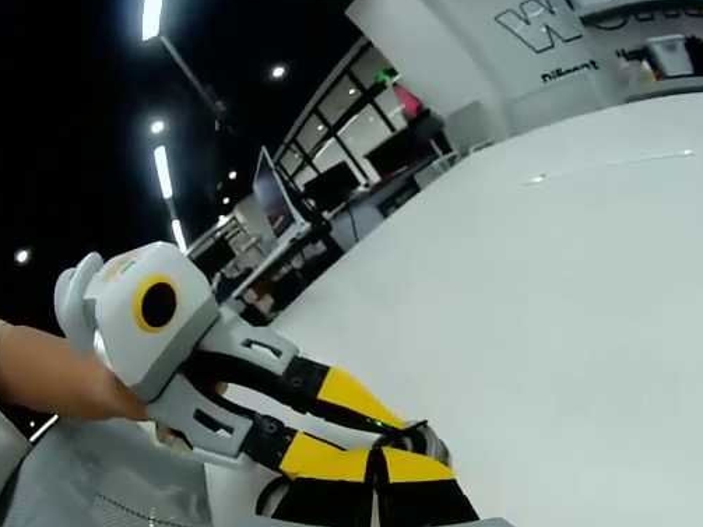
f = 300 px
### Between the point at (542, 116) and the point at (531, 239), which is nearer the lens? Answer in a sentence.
The point at (531, 239) is the nearer one.

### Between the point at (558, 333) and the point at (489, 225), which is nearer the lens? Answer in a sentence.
The point at (558, 333) is the nearer one.

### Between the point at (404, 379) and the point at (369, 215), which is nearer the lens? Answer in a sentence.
The point at (404, 379) is the nearer one.

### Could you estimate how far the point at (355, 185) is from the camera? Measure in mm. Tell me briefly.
Roughly 2683 mm.

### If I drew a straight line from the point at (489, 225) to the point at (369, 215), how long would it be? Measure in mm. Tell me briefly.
~1729 mm

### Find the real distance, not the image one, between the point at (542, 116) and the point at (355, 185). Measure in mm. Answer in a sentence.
It comes to 1964 mm.

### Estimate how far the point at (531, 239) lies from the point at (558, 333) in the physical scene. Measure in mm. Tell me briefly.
Roughly 138 mm in a straight line.

